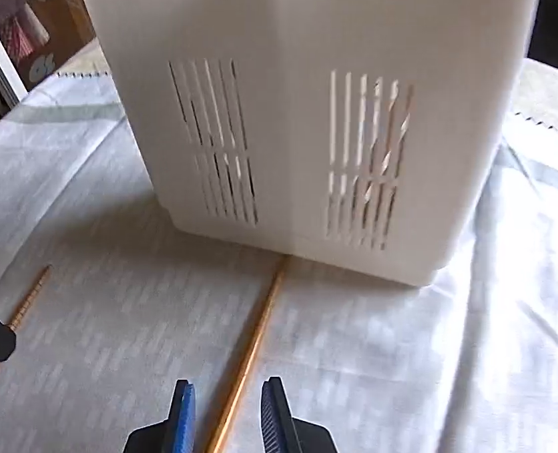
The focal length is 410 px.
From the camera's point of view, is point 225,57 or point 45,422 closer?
point 225,57

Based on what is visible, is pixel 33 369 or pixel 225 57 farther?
pixel 33 369

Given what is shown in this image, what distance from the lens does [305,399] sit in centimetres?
15.0

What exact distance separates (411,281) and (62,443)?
168mm

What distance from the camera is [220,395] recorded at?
5.99 inches

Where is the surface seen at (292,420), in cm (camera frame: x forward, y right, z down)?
(9.1, 0.4, 4.6)

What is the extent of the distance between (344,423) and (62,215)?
0.195 m

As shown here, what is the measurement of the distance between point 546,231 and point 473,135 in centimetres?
12.5

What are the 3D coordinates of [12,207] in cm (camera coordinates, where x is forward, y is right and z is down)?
(23.6, -17.7, -2.0)

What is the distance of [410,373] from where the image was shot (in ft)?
0.503

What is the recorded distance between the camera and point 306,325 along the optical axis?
170 mm

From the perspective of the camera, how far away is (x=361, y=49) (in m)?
0.104

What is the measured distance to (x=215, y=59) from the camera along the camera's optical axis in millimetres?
121

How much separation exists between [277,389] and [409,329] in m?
0.082

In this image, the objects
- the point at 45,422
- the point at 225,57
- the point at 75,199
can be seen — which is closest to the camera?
the point at 225,57

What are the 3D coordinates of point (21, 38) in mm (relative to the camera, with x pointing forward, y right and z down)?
(934, -707, -587)

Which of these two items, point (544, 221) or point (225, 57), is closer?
point (225, 57)

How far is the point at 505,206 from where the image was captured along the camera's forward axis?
0.674 feet

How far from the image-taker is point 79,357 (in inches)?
6.51

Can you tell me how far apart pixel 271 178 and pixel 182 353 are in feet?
0.269

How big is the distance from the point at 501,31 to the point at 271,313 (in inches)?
5.50

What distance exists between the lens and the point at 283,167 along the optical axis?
0.147m

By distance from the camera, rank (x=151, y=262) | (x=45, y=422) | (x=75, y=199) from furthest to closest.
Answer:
(x=75, y=199) > (x=151, y=262) > (x=45, y=422)
